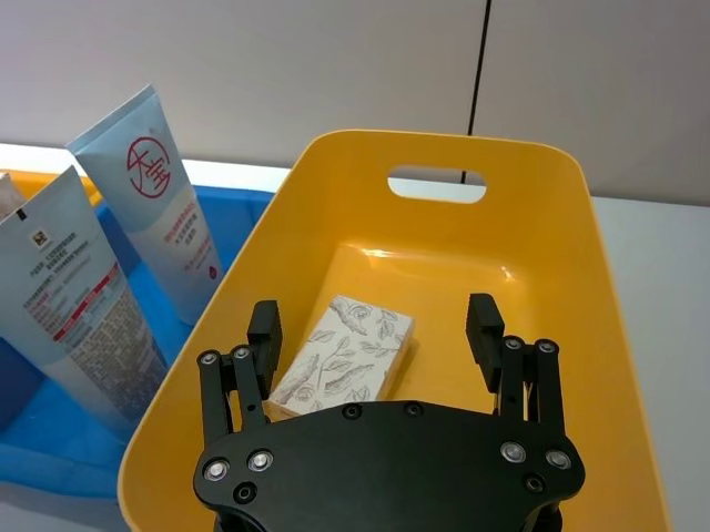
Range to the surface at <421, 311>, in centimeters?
36.0
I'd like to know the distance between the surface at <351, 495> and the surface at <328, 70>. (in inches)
16.7
